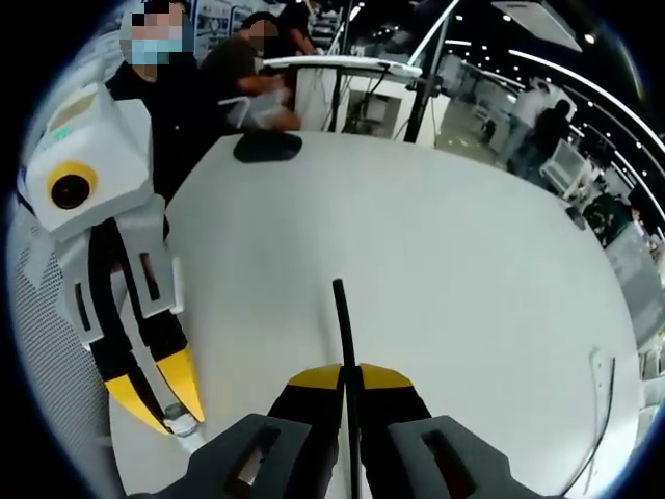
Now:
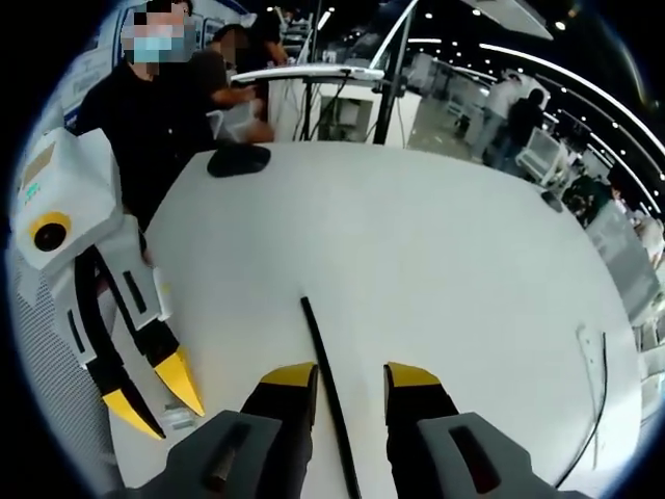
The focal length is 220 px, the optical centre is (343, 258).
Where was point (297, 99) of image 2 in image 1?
[326, 90]
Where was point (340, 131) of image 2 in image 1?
[366, 126]
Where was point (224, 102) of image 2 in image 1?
[251, 89]
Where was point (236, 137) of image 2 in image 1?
[262, 125]
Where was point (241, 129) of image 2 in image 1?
[268, 116]
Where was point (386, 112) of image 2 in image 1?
[419, 111]
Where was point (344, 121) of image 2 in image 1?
[371, 116]
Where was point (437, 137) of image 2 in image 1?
[463, 140]
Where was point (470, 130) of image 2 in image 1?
[495, 136]
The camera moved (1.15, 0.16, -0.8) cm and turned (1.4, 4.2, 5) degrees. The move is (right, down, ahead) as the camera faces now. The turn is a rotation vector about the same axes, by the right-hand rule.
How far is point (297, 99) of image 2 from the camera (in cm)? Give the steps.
In image 1: (326, 90)
Lens distortion: too large to triangulate
Estimated depth ≈ 120.5 cm
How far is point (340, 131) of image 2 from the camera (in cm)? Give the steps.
In image 1: (366, 126)
Lens distortion: too large to triangulate
Estimated depth ≈ 216.3 cm
